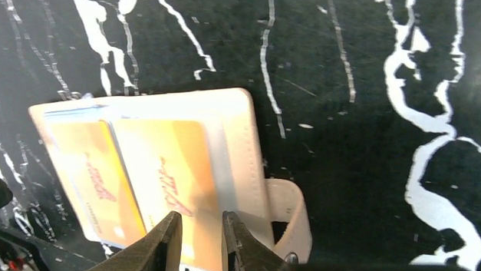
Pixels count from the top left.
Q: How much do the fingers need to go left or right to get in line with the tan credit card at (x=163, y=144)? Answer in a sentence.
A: I need to move sideways to line up with the tan credit card at (x=163, y=144), and the move is 1.7 centimetres to the left.
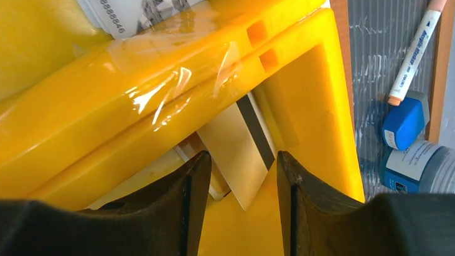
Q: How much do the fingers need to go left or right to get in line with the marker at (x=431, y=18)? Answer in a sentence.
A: I need to move sideways to line up with the marker at (x=431, y=18), and the move is 17.0 centimetres to the right.
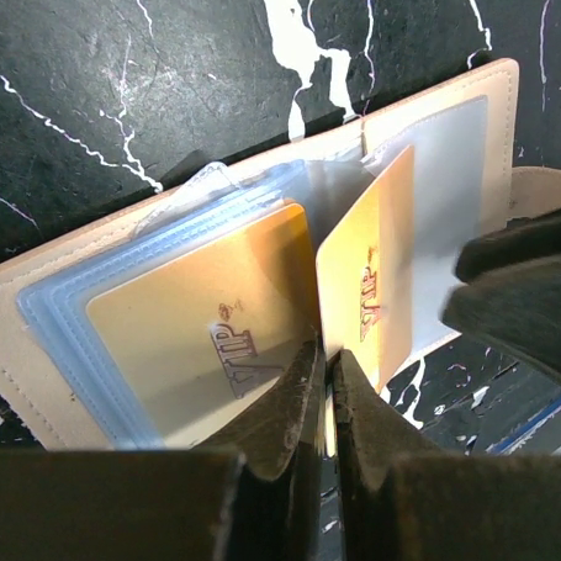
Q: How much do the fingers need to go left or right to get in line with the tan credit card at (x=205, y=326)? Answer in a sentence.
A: I need to move sideways to line up with the tan credit card at (x=205, y=326), and the move is 3.0 centimetres to the left.
